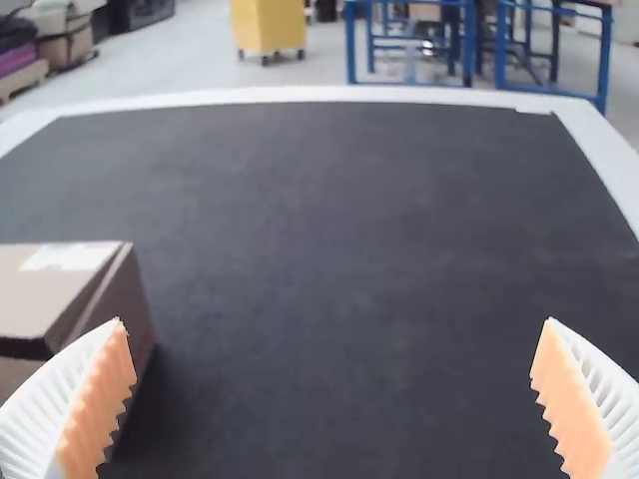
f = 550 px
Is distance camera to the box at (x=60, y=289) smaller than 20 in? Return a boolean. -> true
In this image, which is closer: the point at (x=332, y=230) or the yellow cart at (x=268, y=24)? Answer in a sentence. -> The closer one is the point at (x=332, y=230).
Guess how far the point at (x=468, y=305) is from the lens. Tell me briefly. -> Somewhere near 16.8 in.
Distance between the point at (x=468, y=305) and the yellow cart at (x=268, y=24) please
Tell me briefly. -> Estimated: 152.5 in.
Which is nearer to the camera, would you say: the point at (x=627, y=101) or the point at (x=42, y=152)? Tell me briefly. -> Closer: the point at (x=42, y=152)
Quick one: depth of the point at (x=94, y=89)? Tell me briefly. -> Depth: 151.9 in.
